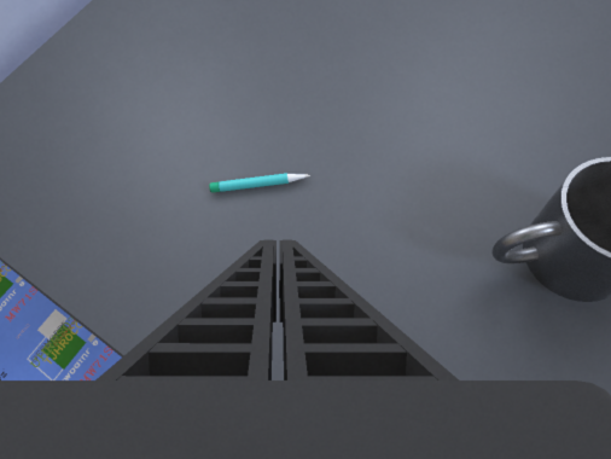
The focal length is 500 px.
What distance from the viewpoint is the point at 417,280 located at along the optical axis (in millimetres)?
396

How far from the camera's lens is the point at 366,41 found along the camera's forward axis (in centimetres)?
50.3

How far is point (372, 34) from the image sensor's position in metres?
0.506

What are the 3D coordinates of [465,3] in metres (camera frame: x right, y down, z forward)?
(0.165, -0.234, 0.516)

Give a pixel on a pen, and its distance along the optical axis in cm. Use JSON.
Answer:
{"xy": [254, 182], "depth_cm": 43.2}

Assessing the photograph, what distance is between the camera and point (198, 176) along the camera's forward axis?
0.447m

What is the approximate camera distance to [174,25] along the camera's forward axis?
0.530m

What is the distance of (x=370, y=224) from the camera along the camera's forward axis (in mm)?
418

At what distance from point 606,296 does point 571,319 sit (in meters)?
0.029

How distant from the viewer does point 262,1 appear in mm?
537

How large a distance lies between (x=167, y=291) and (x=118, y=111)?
0.200 meters

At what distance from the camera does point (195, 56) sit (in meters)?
0.510

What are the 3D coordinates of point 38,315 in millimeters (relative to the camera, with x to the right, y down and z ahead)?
(-664, 214, 1227)
